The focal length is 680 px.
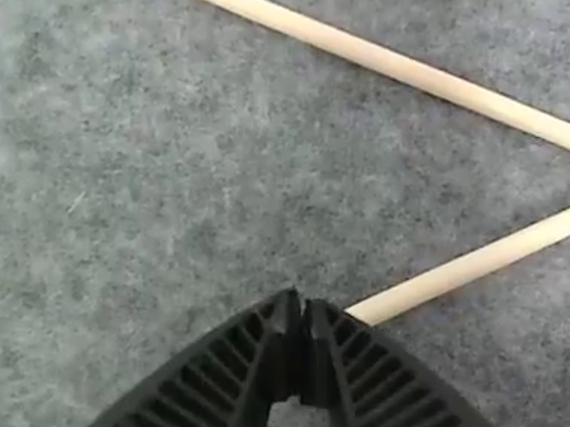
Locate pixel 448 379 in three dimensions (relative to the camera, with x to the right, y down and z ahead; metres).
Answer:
(0.037, 0.038, 0.152)

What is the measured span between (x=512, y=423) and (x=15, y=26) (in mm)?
149

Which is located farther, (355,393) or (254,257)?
(254,257)

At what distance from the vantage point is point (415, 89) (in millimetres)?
163

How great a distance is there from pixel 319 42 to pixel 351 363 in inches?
3.29

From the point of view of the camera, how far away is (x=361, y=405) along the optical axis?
10.2 centimetres

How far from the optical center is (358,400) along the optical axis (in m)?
0.10

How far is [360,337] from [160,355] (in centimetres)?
5.5

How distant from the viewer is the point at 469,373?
15.2 centimetres

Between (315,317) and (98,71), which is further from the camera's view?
(98,71)

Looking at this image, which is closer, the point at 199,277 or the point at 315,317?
the point at 315,317

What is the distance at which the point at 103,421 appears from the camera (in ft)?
0.32

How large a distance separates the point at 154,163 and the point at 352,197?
47 mm

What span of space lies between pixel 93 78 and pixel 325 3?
0.06 m

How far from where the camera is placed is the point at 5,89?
0.17 m

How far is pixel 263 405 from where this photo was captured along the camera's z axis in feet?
0.38

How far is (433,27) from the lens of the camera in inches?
6.50

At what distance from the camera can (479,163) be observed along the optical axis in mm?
159

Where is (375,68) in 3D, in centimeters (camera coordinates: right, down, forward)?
(2.2, -3.5, 16.2)

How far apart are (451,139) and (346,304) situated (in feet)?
0.15

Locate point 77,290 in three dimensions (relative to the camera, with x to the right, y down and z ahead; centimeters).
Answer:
(-4.6, 1.7, 15.8)
